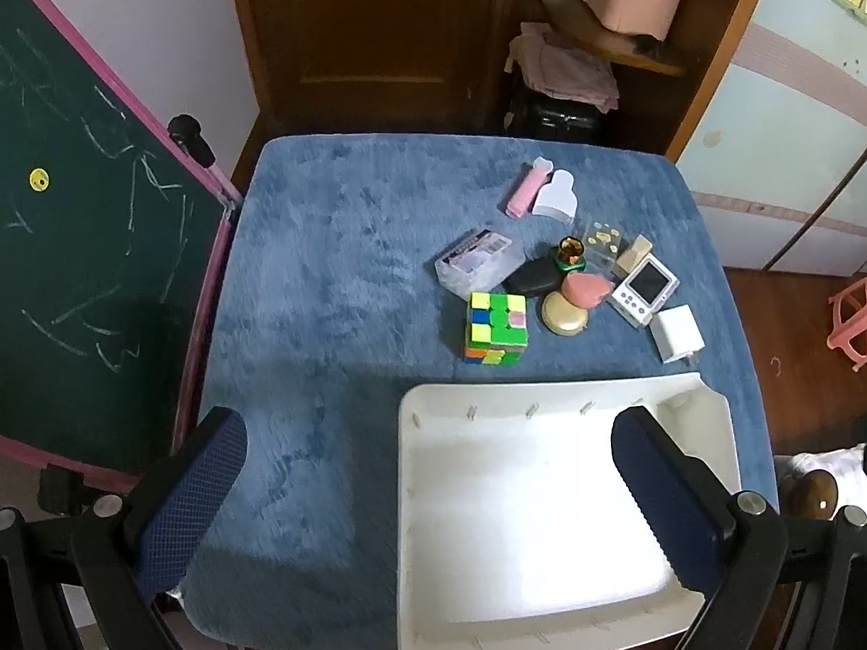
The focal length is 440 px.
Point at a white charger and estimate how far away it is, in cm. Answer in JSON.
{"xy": [673, 328], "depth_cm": 43.0}
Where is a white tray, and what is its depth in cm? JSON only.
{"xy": [531, 559], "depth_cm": 33.4}
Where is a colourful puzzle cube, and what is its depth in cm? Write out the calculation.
Location: (496, 318)
Edge pixels: (494, 364), (499, 294)
Size in the image = √((499 - 494)² + (364 - 294)²) = 70 px
Physical size ≈ 6.9 cm
Distance from the camera = focal length · physical size / size in the image = 440 · 6.9 / 70 = 43.4 cm
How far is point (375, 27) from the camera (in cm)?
123.1
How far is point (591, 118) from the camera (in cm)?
107.4
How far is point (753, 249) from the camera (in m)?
1.201
